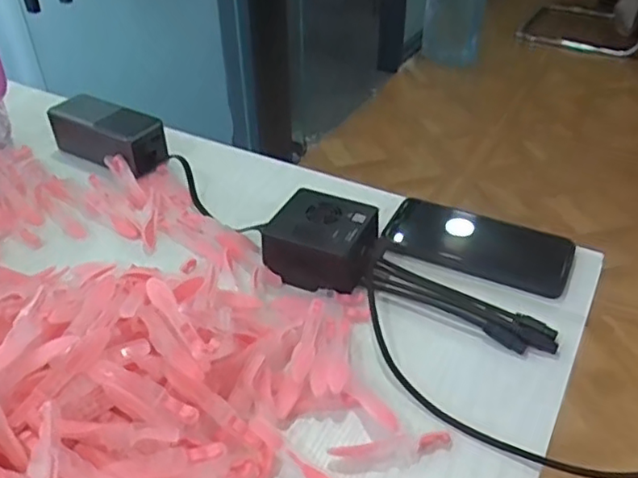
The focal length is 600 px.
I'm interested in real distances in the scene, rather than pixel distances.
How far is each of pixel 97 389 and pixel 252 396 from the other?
0.320ft

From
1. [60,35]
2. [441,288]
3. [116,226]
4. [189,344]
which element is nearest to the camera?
[189,344]

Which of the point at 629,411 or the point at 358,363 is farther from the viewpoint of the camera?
the point at 629,411

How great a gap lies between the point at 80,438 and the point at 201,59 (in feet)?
5.067

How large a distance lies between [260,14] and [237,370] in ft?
4.322

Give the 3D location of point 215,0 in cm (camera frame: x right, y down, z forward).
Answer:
(-26.8, -62.0, 156.9)

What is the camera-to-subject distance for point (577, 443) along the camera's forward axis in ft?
4.338

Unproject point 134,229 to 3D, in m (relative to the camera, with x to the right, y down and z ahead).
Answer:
(-0.170, -0.009, 0.557)

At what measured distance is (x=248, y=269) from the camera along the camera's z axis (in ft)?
1.694

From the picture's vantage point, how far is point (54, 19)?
1960 mm

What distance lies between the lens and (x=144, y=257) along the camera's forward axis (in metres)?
0.534

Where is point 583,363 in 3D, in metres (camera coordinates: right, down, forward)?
(0.651, 0.308, 1.481)

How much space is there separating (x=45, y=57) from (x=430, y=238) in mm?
1942

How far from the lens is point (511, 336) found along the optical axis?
1.469 ft

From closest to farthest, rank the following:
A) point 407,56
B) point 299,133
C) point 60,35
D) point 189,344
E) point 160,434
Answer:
point 160,434 → point 189,344 → point 60,35 → point 299,133 → point 407,56

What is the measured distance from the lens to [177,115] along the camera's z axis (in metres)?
1.964

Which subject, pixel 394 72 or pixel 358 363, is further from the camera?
pixel 394 72

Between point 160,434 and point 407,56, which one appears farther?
point 407,56

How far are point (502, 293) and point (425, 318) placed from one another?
0.068 m

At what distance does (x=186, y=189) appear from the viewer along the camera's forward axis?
0.599 m

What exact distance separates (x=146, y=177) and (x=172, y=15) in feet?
4.234

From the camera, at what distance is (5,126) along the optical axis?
70.0 centimetres

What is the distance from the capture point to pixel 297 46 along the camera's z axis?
5.768ft
